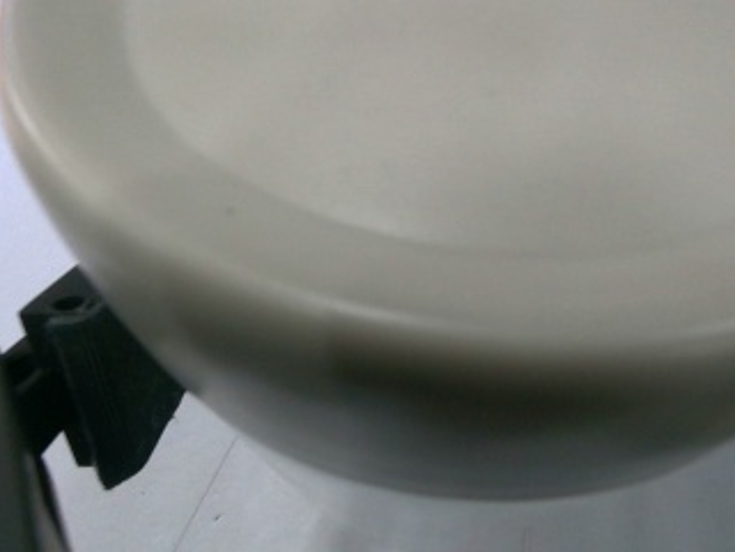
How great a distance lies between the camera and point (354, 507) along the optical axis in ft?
0.601

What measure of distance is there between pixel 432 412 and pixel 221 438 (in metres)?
0.157

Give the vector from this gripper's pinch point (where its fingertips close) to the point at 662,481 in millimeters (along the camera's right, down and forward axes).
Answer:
(100, 83, 74)

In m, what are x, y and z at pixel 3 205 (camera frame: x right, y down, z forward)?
(-0.180, -0.035, 0.259)

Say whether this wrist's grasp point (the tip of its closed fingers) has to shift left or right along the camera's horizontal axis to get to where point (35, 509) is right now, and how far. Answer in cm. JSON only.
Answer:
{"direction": "left", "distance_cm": 4.7}

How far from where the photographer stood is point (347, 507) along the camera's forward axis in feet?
0.601

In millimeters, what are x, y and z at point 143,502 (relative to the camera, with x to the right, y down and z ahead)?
(-82, 83, 188)

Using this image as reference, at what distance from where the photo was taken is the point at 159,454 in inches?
7.74

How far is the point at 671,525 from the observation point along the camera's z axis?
0.174 m

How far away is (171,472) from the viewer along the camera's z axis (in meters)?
0.193

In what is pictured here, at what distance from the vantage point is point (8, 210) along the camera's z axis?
25.8 cm

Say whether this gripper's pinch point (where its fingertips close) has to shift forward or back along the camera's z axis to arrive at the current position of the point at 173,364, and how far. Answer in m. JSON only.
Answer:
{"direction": "back", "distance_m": 0.028}

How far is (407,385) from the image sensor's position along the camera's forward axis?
0.202 feet

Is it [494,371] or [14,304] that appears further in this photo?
[14,304]

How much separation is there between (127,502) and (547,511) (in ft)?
0.507

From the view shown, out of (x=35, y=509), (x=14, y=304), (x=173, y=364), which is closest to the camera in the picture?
(x=35, y=509)

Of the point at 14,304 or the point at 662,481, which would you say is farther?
the point at 14,304

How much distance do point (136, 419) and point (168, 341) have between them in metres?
0.016

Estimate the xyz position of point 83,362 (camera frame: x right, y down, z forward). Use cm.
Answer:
(-4.0, 1.2, 7.4)

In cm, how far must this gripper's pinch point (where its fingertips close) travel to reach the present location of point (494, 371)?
5.0

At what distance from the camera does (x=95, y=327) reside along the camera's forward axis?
0.074 meters

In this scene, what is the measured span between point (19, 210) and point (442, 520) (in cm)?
24.6

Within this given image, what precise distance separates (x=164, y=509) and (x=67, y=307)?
0.450ft

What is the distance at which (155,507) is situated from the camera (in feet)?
0.615

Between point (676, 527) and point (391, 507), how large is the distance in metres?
0.105

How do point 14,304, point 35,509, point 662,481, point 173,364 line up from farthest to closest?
point 14,304, point 662,481, point 173,364, point 35,509
